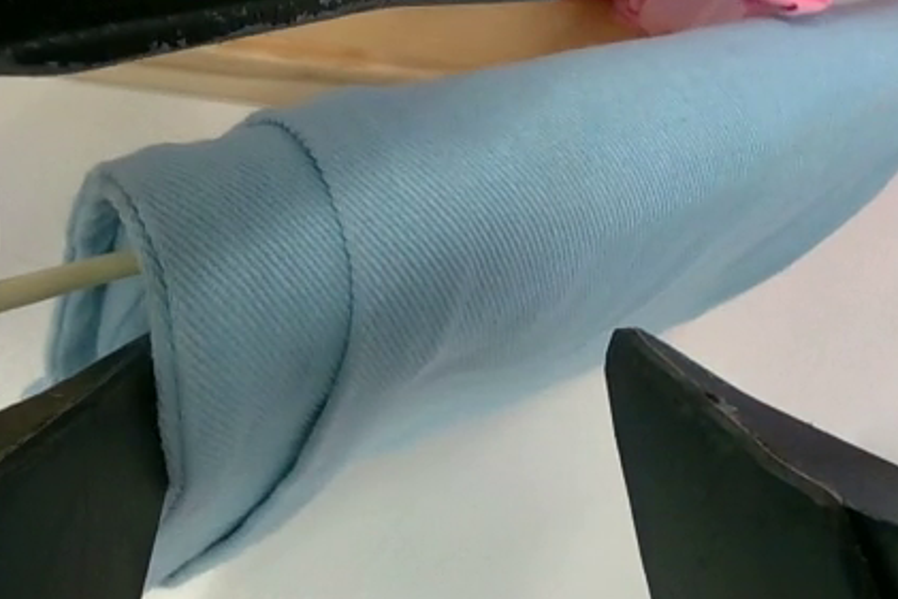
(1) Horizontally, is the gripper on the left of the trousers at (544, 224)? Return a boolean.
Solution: True
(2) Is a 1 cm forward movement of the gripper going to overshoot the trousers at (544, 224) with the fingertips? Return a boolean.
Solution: False
